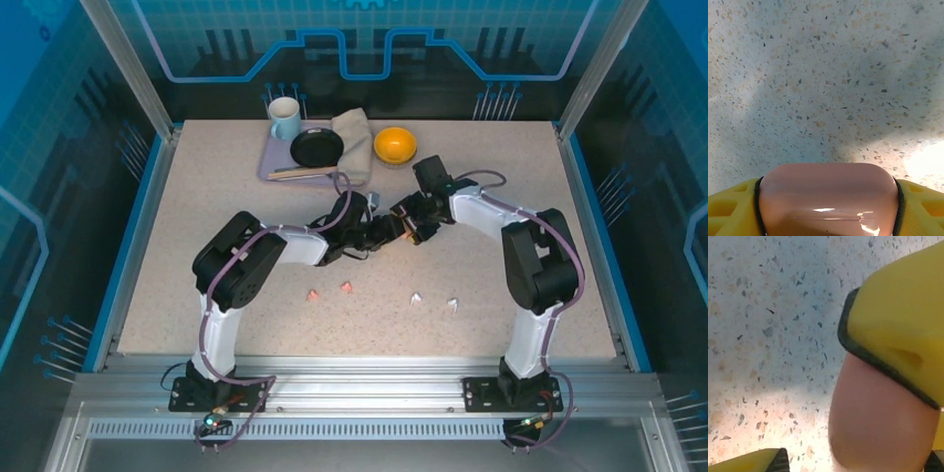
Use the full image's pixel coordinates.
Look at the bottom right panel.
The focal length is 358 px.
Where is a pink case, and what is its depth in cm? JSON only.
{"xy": [879, 429], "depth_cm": 6.5}
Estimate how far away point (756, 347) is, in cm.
11.8
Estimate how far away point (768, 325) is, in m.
0.122
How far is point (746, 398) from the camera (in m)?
0.115
